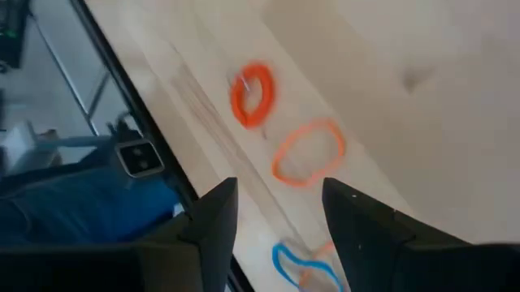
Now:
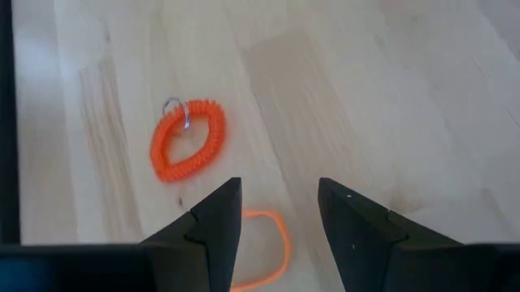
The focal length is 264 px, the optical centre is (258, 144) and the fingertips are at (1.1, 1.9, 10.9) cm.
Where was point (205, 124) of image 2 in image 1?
[258, 81]
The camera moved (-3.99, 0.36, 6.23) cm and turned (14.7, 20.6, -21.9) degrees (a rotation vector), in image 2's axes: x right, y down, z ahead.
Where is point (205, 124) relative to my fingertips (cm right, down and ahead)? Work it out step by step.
In image 1: (258, 81)
Lens distortion: small
Without the rotation = (258, 81) rotated by (-14.7, -20.6, 21.9) degrees = (174, 134)
Shift in x = 174 - 205 = -31 px
Pixels from centre = 174 - 258 = -84 px
Depth = (focal length × move right - pixels from centre × move ahead) / shift = (264 × (-3.99) - (-84) × 6.23) / (-31) = (-1053.36 - (-523.32)) / (-31) = -530.04 / (-31) = 17.1 cm
Right of the camera = (x - centre x) × depth / focal length = (205 - 258) × 17.1 / 264 = -3.4 cm
Down from the camera = (y - centre y) × depth / focal length = (124 - 144) × 17.1 / 264 = -1.3 cm
Offset = (right, down, depth) - fingertips = (-3.4, -1.3, 17.1) - (1.1, 1.9, 10.9) = (-4.5, -3.2, 6.2) cm
Between the fingers? no
